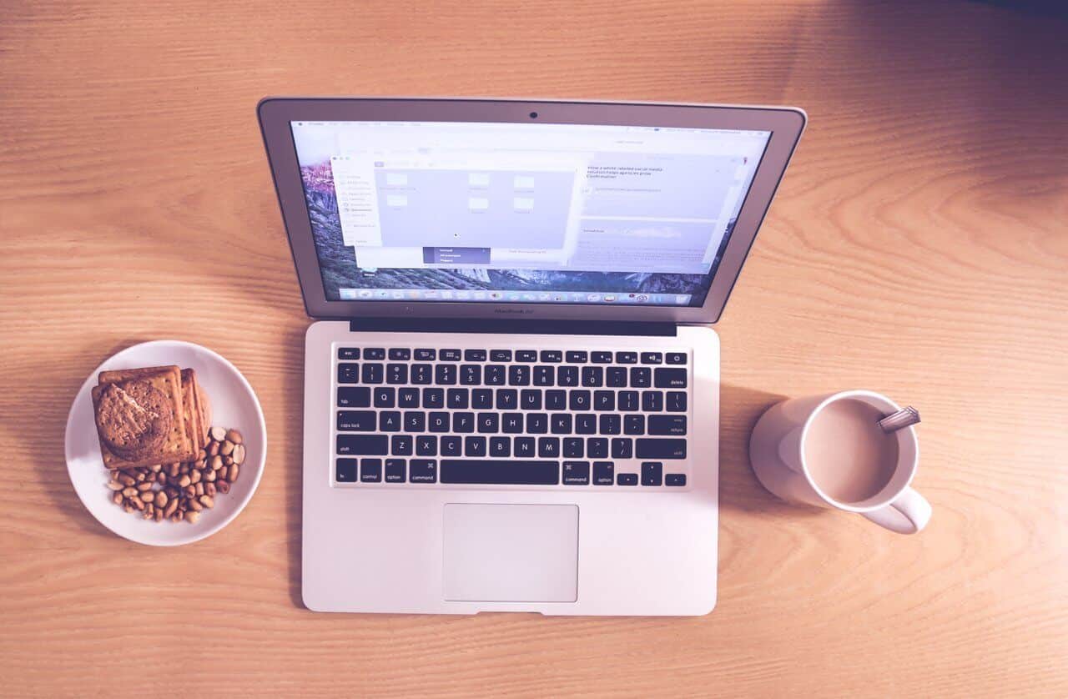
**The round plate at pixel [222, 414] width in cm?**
15.2 cm

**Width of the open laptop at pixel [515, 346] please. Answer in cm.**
30.8 cm

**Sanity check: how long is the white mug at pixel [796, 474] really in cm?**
13.7 cm

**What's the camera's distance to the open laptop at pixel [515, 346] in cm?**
71.4 cm

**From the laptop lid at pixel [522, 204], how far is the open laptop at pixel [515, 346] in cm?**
13.0 cm

